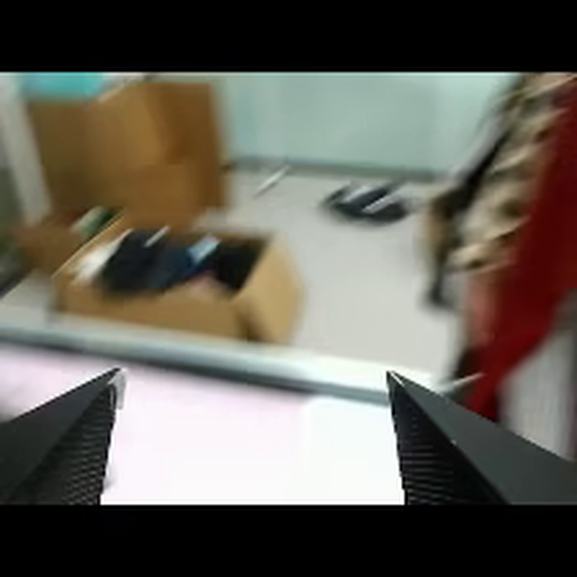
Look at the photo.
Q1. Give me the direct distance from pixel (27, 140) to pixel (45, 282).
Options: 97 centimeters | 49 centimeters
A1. 49 centimeters

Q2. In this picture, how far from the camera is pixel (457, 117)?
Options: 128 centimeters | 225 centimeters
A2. 225 centimeters

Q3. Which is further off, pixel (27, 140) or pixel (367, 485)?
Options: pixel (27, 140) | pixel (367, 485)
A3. pixel (27, 140)

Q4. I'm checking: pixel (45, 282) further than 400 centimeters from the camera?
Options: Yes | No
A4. No

